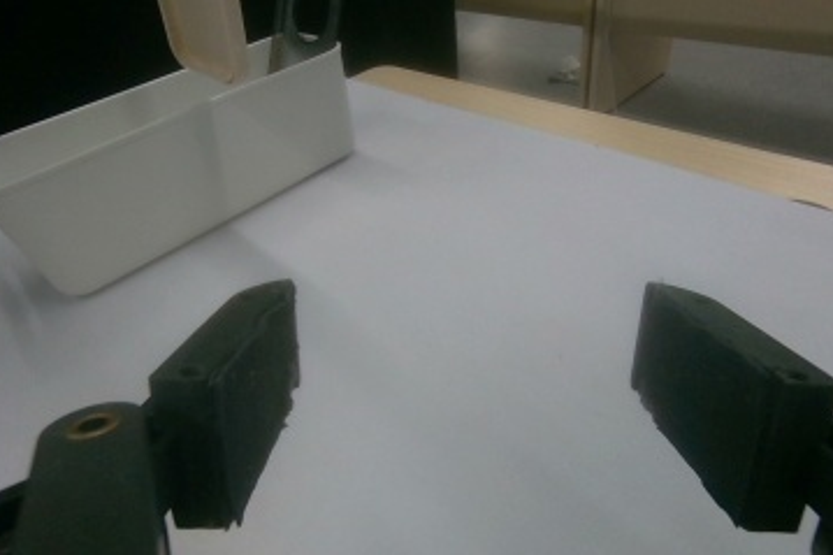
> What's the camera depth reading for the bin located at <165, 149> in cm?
34.2
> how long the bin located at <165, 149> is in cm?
25.6
